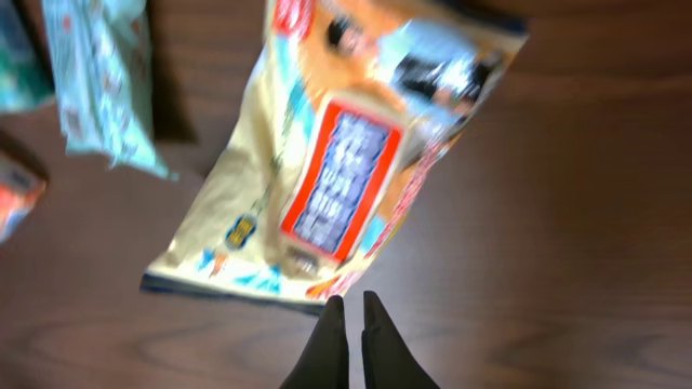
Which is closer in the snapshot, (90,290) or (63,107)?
(63,107)

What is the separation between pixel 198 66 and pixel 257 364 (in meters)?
0.263

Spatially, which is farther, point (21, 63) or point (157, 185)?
point (157, 185)

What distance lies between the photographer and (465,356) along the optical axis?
0.298 m

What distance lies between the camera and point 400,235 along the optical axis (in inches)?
9.85

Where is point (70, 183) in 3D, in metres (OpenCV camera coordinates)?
(-0.198, -0.007, 0.253)

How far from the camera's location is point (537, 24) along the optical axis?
0.186 meters

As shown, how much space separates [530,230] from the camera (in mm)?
240

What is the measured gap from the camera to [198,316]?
0.302 metres

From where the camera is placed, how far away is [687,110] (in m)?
0.198

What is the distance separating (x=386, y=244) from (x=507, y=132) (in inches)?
4.32

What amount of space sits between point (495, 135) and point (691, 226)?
148 mm

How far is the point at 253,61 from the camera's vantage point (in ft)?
0.675

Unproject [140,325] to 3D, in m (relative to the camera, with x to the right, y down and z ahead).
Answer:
(-0.183, 0.120, 0.314)

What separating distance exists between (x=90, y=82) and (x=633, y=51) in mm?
290

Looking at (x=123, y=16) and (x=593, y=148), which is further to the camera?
(x=593, y=148)

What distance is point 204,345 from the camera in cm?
31.9
